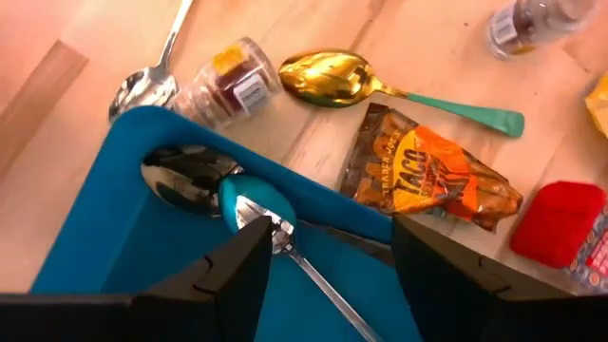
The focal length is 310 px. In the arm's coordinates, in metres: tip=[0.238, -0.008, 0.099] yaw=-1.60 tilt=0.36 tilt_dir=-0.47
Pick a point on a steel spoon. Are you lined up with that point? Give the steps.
Steel spoon: pixel (241, 186)
Going straight down, the gripper lands at: (303, 203)
Offset right in the picture ≈ -0.035 m
Offset up in the picture ≈ 0.011 m
Picture right, in the arm's axes = (cos(yaw), sin(yaw)) = (cos(-1.60), sin(-1.60)) = (-0.029, -1.000)
Picture up, in the arm's axes = (-sin(yaw), cos(yaw)) = (1.000, -0.029)
Move = offset right × picture right + offset up × picture up = -0.035 × (-0.029, -1.000) + 0.011 × (1.000, -0.029) = (0.012, 0.035) m
Goal = tip + move = (0.238, -0.008) + (0.012, 0.035) = (0.250, 0.027) m
Distance to move = √(0.012² + 0.035²) = 0.037 m
Lined up (within 0.02 m)? 0.037 ≥ 0.02, so no
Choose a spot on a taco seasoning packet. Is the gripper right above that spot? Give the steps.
Taco seasoning packet: pixel (412, 174)
Going straight down, the gripper lands at: (303, 203)
Offset right in the picture ≈ 0.081 m
Offset up in the picture ≈ 0.016 m
Picture right, in the arm's axes = (cos(yaw), sin(yaw)) = (cos(-1.60), sin(-1.60)) = (-0.029, -1.000)
Picture up, in the arm's axes = (-sin(yaw), cos(yaw)) = (1.000, -0.029)
Move = offset right × picture right + offset up × picture up = 0.081 × (-0.029, -1.000) + 0.016 × (1.000, -0.029) = (0.014, -0.081) m
Goal = tip + move = (0.238, -0.008) + (0.014, -0.081) = (0.252, -0.089) m
Distance to move = √(0.014² + (-0.081)²) = 0.082 m
Lined up (within 0.02 m)? 0.082 ≥ 0.02, so no
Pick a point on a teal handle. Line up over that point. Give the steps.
Teal handle: pixel (505, 120)
Going straight down, the gripper lands at: (303, 203)
Offset right in the picture ≈ 0.164 m
Offset up in the picture ≈ 0.059 m
Picture right, in the arm's axes = (cos(yaw), sin(yaw)) = (cos(-1.60), sin(-1.60)) = (-0.029, -1.000)
Picture up, in the arm's axes = (-sin(yaw), cos(yaw)) = (1.000, -0.029)
Move = offset right × picture right + offset up × picture up = 0.164 × (-0.029, -1.000) + 0.059 × (1.000, -0.029) = (0.054, -0.166) m
Goal = tip + move = (0.238, -0.008) + (0.054, -0.166) = (0.292, -0.174) m
Distance to move = √(0.054² + (-0.166)²) = 0.175 m
Lined up already (within 0.02 m)? 0.175 ≥ 0.02, so no
